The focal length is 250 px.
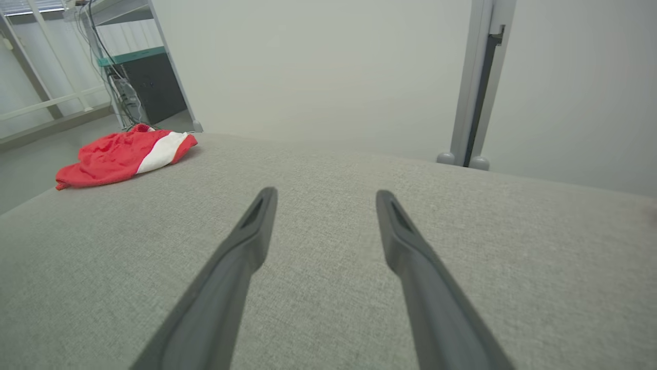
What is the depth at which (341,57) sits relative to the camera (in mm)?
603

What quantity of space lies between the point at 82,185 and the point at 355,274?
1.454ft

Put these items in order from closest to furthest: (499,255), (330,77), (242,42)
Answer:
1. (499,255)
2. (330,77)
3. (242,42)

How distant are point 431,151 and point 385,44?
0.27 meters

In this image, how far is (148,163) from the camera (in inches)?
14.93

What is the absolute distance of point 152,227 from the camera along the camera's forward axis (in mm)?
264

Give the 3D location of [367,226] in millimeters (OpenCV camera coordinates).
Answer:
(38, 41, 229)

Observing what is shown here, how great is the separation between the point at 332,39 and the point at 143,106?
187.6 centimetres

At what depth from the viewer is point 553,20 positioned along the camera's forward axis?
38.8cm

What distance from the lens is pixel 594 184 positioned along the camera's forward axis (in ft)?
1.53

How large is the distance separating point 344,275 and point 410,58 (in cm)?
50.6

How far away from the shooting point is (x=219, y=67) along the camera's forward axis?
829 millimetres

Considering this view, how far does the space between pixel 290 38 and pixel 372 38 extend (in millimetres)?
226

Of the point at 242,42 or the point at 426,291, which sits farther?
the point at 242,42

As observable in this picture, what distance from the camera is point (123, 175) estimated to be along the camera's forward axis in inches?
14.52

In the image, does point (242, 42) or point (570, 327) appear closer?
point (570, 327)

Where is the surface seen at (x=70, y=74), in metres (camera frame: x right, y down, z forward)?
(-2.495, -1.037, 2.309)

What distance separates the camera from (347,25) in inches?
21.96

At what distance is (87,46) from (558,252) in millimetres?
3575

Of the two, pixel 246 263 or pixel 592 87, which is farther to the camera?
pixel 592 87

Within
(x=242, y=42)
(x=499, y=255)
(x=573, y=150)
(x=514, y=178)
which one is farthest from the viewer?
(x=242, y=42)

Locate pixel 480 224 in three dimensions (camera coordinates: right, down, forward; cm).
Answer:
(13.6, 3.8, 21.8)

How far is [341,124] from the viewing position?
27.61 inches
